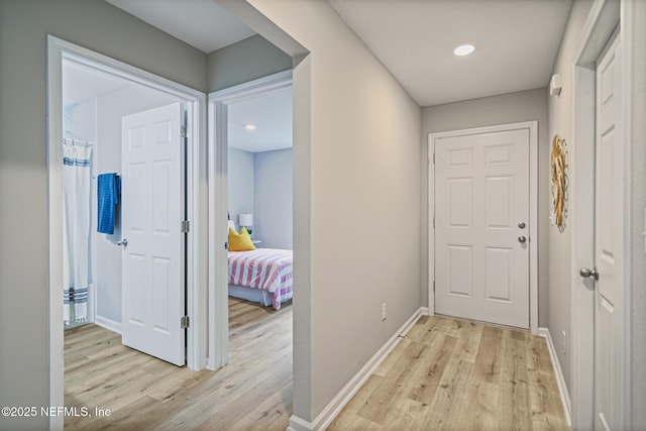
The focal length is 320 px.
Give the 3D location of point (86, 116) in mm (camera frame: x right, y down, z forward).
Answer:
(-2594, -1084, 3496)

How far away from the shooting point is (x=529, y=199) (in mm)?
3141

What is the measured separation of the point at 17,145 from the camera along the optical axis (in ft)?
4.77

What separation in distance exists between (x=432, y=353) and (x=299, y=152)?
6.76 feet

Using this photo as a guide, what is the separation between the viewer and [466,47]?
2305 millimetres

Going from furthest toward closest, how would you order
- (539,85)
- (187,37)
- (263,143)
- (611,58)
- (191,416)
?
(263,143) → (539,85) → (187,37) → (191,416) → (611,58)

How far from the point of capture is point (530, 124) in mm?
3111

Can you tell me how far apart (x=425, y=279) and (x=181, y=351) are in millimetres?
2595

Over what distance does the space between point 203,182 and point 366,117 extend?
1296mm

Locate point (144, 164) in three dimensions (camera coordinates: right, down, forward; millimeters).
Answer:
(-1467, -424, 2627)

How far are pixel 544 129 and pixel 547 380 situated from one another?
2.21 meters

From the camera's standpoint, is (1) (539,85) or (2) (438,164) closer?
(1) (539,85)

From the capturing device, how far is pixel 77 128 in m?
3.62

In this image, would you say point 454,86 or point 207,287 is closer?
point 207,287

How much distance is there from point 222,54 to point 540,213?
3173 mm

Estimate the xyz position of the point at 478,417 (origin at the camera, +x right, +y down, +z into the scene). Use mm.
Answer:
(896, 1160, 1833)

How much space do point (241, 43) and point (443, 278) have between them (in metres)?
3.03

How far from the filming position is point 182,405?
1.95 m

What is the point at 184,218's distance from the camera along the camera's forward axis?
94.8 inches

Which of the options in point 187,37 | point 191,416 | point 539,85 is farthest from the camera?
point 539,85

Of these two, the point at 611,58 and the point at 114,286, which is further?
the point at 114,286

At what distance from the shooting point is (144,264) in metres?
2.61

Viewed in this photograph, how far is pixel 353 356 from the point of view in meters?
2.13
